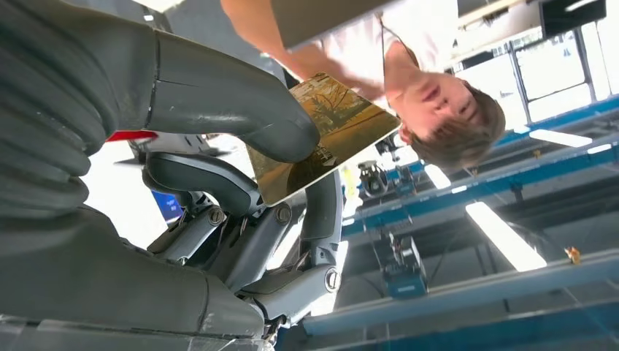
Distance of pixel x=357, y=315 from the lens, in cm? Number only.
233.6
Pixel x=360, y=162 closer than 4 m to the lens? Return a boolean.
true
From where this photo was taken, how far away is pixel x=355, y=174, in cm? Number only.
213.0
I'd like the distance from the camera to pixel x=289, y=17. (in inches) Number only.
11.8
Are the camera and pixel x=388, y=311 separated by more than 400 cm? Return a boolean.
false
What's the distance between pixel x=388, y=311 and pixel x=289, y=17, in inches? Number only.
90.9
